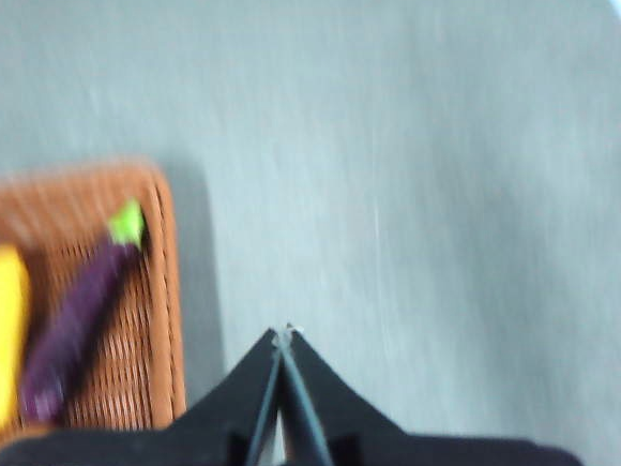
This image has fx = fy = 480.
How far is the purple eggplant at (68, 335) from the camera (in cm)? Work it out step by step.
Physical size ≈ 17.6 cm
Opposite edges: (29, 420), (134, 199)
Apparent size = √((134 - 29)² + (420 - 199)²) = 245 px
Depth = focal length × physical size / apparent size = 480 × 17.6 / 245 = 34.5 cm
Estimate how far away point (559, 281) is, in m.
0.40
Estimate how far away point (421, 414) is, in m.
0.37
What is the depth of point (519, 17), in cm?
50.0
